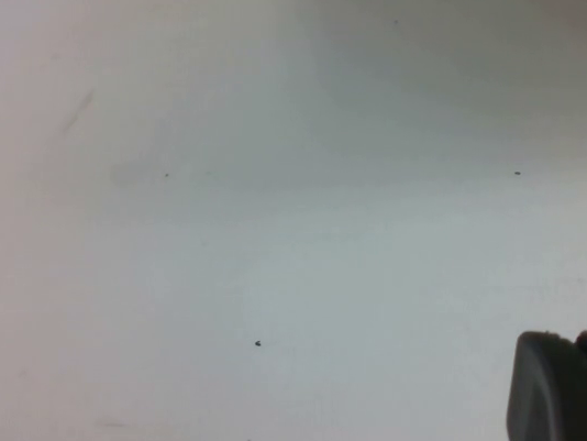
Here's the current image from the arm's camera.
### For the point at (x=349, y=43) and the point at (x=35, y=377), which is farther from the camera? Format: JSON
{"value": "point at (x=349, y=43)"}

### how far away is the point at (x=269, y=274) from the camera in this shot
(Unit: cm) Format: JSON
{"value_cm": 27.1}

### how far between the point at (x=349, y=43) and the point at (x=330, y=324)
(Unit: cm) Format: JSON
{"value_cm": 25.0}

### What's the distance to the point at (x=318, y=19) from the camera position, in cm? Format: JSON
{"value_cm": 48.1}

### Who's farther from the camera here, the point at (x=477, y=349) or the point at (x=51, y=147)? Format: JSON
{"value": "point at (x=51, y=147)"}

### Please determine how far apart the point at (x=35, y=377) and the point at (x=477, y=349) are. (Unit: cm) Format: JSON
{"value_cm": 15.9}

